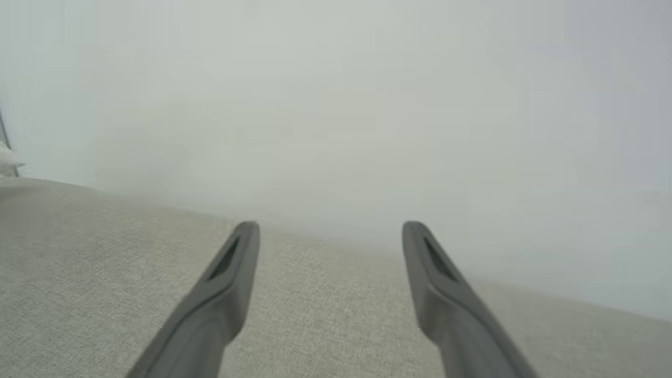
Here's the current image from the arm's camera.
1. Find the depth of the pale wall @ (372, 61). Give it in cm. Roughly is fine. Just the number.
49
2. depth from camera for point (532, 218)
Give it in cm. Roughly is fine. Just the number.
48
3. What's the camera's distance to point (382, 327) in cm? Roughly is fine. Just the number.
26
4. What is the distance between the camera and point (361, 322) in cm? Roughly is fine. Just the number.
26
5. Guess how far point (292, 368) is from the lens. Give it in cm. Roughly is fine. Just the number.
21
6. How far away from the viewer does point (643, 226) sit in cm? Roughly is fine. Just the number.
44
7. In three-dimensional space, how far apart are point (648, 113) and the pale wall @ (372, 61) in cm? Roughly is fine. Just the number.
33
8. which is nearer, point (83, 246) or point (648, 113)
point (83, 246)
